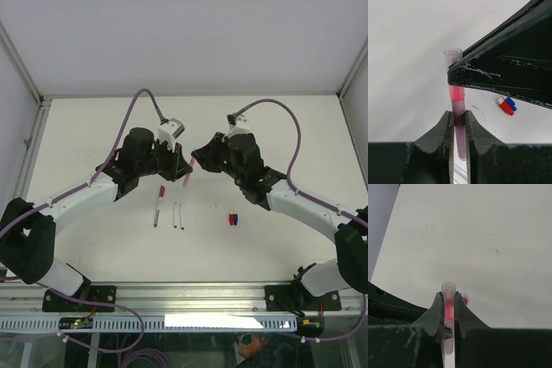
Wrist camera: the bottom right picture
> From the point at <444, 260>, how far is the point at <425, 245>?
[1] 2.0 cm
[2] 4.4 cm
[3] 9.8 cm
3
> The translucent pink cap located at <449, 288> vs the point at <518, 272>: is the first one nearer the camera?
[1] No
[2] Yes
2
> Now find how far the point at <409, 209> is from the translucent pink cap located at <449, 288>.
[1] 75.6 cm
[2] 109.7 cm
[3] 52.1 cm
3
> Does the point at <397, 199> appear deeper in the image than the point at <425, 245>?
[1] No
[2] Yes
2
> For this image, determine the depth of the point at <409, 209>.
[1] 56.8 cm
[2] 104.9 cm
1
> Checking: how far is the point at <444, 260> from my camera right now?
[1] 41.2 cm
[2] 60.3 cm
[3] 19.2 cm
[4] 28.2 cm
1
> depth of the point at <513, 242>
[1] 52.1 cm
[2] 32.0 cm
2
